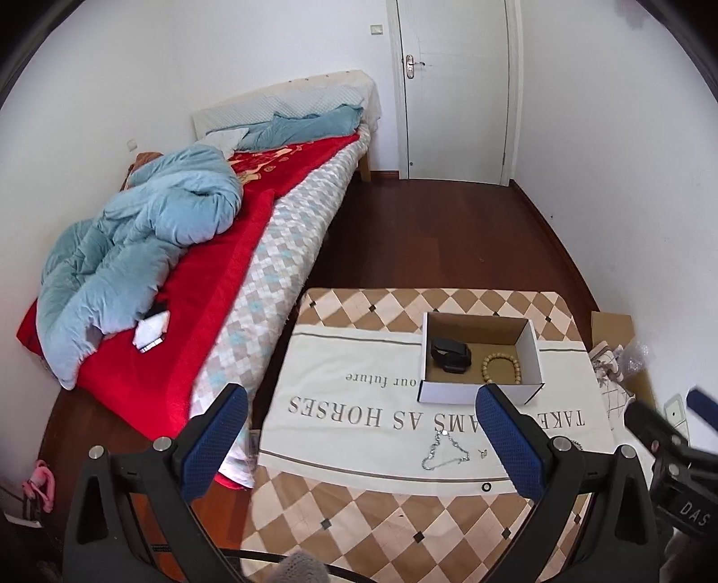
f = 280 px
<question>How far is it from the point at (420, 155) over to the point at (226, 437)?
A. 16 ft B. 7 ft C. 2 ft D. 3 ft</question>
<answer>B</answer>
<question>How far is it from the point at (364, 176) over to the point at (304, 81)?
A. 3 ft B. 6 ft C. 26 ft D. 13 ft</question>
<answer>A</answer>
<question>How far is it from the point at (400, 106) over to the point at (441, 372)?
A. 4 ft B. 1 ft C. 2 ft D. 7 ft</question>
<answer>D</answer>
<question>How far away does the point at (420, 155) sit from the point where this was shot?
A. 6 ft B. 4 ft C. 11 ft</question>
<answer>A</answer>
